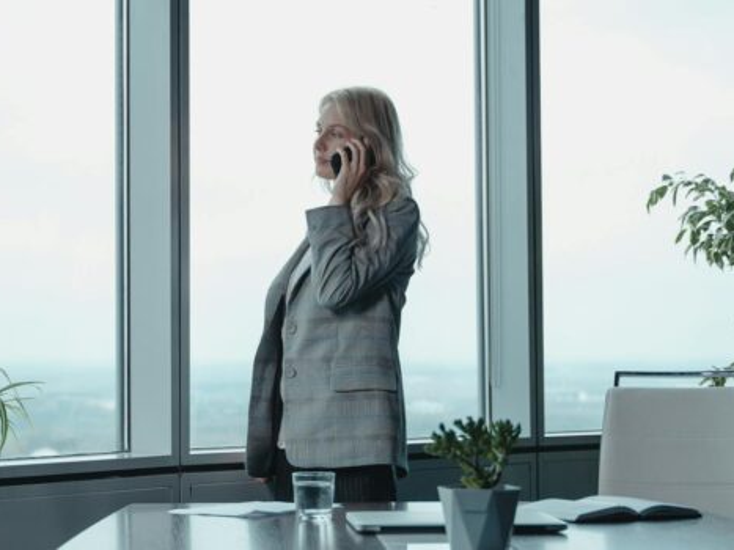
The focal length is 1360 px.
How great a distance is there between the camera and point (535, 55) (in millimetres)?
4887

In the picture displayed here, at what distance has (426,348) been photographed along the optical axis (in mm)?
4760

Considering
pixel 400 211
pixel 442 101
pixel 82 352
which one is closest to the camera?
pixel 400 211

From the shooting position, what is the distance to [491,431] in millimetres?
1899

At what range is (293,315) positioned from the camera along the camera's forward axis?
3265mm

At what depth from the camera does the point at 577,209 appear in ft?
16.7

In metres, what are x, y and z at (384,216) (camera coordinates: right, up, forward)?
(0.04, 0.14, 3.14)

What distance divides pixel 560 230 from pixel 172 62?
169cm

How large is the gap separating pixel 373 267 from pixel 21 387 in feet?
4.47

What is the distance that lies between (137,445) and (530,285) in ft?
5.10

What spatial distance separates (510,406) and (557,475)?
11.6 inches

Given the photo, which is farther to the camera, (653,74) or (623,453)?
(653,74)

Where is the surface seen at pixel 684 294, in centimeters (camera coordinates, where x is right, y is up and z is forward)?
(123, -8, 541)

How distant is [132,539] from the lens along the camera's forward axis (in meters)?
2.06

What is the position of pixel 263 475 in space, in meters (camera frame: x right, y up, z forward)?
(-0.25, -0.48, 3.28)

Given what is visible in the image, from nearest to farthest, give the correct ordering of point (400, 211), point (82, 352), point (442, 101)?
point (400, 211) → point (82, 352) → point (442, 101)

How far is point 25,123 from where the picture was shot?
13.1 ft

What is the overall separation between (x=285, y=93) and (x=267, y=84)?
0.07 metres

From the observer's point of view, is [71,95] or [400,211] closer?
[400,211]

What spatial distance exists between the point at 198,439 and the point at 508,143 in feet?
5.19

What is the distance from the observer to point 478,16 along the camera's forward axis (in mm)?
4927

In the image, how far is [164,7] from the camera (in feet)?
13.4

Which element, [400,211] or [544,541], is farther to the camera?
[400,211]
